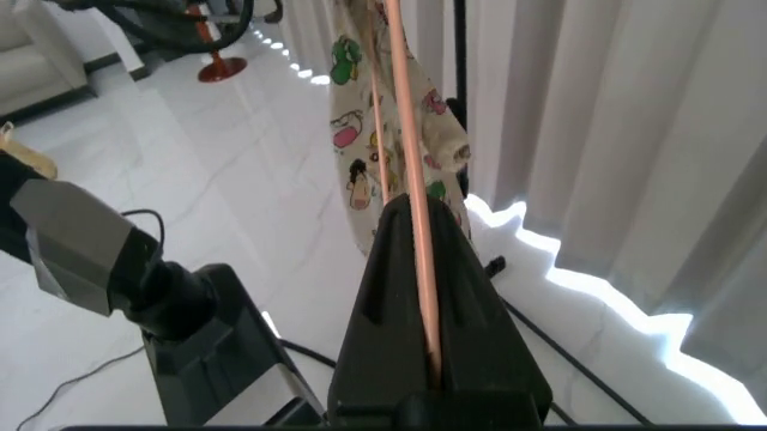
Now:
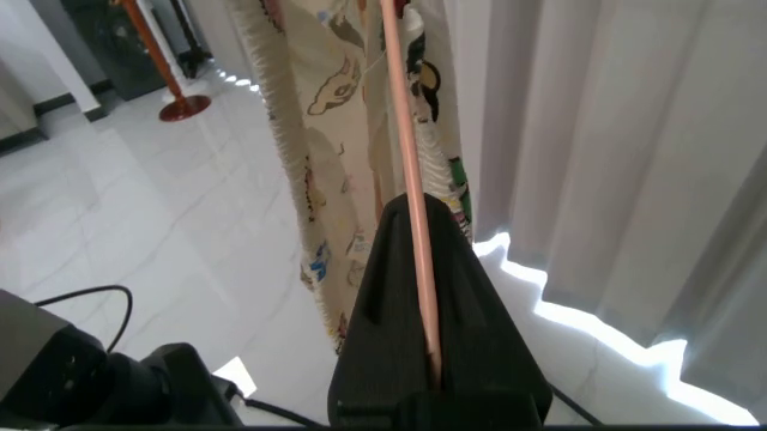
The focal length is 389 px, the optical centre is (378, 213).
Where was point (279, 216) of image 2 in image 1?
[308, 176]
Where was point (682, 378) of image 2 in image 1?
[682, 349]
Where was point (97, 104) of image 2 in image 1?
[141, 64]
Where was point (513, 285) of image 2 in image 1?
[527, 252]
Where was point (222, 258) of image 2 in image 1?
[254, 212]
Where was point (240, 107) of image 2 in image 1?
[274, 70]
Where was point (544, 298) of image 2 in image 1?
[557, 265]
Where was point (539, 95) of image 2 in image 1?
[564, 63]
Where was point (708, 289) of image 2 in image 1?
[716, 261]
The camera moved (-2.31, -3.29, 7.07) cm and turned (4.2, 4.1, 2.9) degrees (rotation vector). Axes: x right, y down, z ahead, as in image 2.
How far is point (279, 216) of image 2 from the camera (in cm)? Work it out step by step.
Same point in image 1: (308, 176)
Lens distortion: small
Corrected for the turn = (308, 176) rotated by (-4.2, -4.1, -2.9) degrees = (278, 209)
Disparity in y = 209 − 216 = -7 px, too small to triangulate
Depth ≈ 182.3 cm
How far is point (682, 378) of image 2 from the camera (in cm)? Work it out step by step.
Same point in image 1: (682, 349)
Lens distortion: small
Corrected for the turn = (682, 349) rotated by (-4.2, -4.1, -2.9) degrees = (654, 359)
Disparity in x = 654 − 682 = -28 px
Pixels from centre = 654 − 378 = 276 px
Depth = (focal length × move right − pixels from centre × move ahead) ÷ disparity = (389 × (-2.31) − 276 × 7.07) ÷ (-28) = (-898.59 − 1951.32) ÷ (-28) = -2849.91 ÷ (-28) = 101.8 cm
